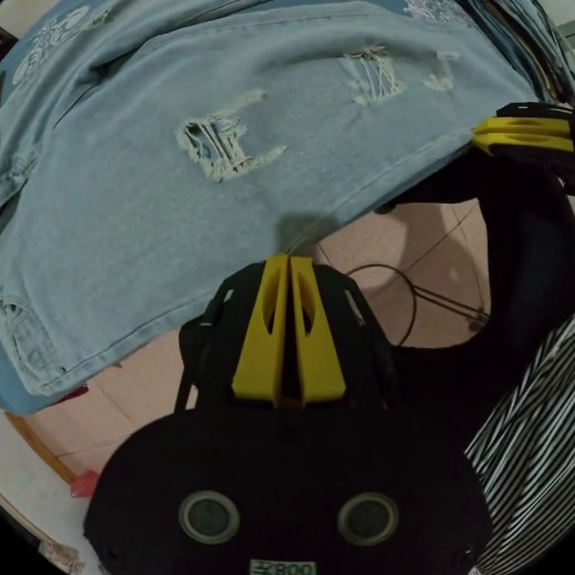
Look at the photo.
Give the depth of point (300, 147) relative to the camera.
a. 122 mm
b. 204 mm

b. 204 mm

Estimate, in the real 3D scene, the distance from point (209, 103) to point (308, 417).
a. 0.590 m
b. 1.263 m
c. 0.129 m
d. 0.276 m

d. 0.276 m

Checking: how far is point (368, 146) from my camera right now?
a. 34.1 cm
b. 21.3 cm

b. 21.3 cm

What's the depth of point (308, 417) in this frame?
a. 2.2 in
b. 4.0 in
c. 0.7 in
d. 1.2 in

a. 2.2 in

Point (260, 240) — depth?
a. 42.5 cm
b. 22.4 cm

b. 22.4 cm

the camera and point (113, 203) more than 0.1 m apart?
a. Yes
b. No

a. Yes

